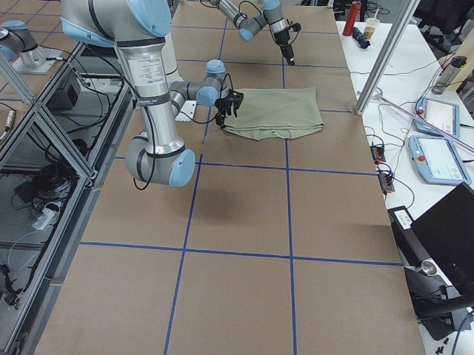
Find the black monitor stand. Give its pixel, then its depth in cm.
(439, 308), 89.7 cm
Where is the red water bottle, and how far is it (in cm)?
(355, 11), 193.5 cm
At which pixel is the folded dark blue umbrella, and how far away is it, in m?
(358, 35), 2.027 m
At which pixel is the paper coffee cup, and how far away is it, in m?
(372, 24), 2.008 m
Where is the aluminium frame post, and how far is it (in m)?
(395, 38), 1.094 m
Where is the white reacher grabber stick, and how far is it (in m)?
(408, 112), 1.584 m
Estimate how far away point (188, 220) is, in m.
1.088
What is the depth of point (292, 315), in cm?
89.4
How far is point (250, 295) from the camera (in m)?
0.931
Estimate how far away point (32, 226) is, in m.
1.846
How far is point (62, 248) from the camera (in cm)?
187.1
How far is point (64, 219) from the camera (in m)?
1.868
